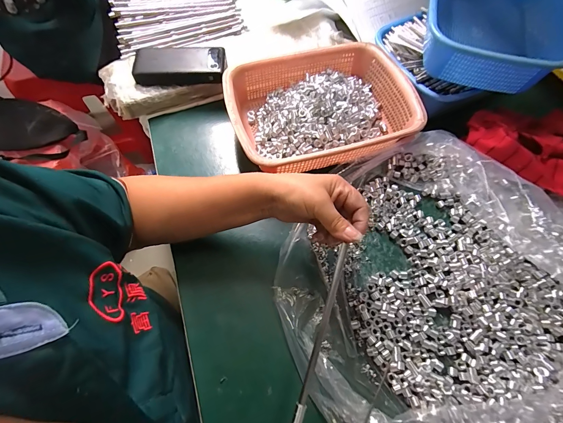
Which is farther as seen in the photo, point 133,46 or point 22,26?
point 22,26

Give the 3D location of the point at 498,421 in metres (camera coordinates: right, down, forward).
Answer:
(0.244, 0.235, 0.324)

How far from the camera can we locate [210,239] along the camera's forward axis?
423 mm

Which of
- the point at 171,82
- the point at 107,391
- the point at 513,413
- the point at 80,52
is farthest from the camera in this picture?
the point at 80,52

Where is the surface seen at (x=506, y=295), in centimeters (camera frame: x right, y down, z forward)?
(30.6, 11.4, 39.1)

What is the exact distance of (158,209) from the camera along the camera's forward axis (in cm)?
34.5

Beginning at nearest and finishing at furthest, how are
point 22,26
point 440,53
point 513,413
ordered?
point 513,413
point 440,53
point 22,26

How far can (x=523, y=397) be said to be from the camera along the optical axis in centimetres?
32.9

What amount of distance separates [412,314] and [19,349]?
1.284 feet

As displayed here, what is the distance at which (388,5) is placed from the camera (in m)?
0.603

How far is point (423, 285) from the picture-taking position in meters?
0.398

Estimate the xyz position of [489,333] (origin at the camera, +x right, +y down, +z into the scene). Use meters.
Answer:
(0.266, 0.156, 0.369)

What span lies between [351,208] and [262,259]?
0.519 ft

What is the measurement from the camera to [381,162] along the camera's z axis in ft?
1.562

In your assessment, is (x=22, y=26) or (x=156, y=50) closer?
(x=156, y=50)

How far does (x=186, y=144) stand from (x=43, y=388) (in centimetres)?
40.6

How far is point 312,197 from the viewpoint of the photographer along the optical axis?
1.033ft

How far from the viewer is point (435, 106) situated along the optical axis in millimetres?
486

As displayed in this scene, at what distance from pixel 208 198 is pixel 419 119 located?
0.337 m

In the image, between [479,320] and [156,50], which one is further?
[156,50]

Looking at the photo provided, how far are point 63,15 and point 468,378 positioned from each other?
1.137m

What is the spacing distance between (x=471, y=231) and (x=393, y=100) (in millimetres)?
249

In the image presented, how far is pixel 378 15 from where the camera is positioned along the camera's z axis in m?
0.600
